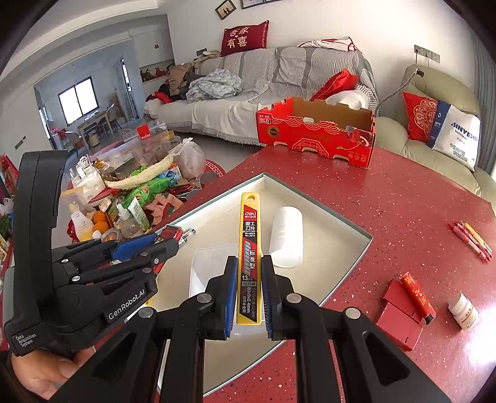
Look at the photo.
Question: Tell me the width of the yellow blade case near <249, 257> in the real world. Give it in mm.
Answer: I'd put it at 14mm.

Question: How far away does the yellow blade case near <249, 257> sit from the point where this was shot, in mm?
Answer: Maybe 120mm.

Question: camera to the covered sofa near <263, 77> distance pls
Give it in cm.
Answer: It's roughly 151.6cm from the lens.

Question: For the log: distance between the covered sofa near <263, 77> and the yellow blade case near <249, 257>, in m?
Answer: Estimated: 1.936m.

